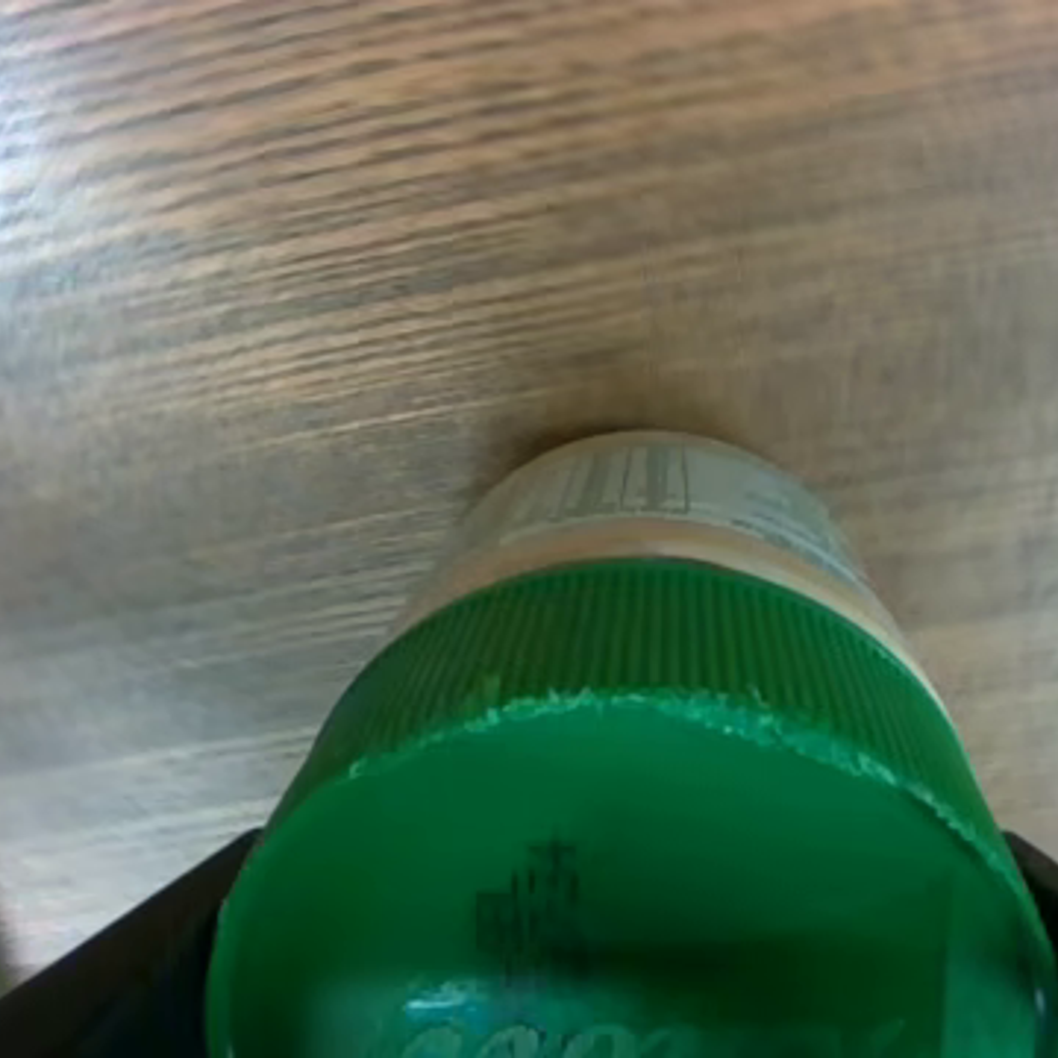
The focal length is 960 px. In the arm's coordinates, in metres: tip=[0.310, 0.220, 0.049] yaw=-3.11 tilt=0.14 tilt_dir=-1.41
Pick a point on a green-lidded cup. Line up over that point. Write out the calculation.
Green-lidded cup: pixel (630, 850)
Going straight down, the gripper lands at: (628, 877)
Error right in the picture: about 0.001 m
Error up in the picture: about 0.019 m
Picture right, in the arm's axes = (cos(yaw), sin(yaw)) = (cos(-3.11), sin(-3.11)) = (-1.000, -0.032)
Picture up, in the arm's axes = (-sin(yaw), cos(yaw)) = (0.032, -1.000)
Move = error right * picture right + error up * picture up = 0.001 * (-1.000, -0.032) + 0.019 * (0.032, -1.000) = (0.000, -0.019) m
New position = tip + move = (0.310, 0.220) + (0.000, -0.019) = (0.310, 0.201) m
Length of the move = sqrt(0.000^2 + (-0.019)^2) = 0.019 m
Lined up before the move (within 0.02 m)? 0.019 < 0.02, so yes
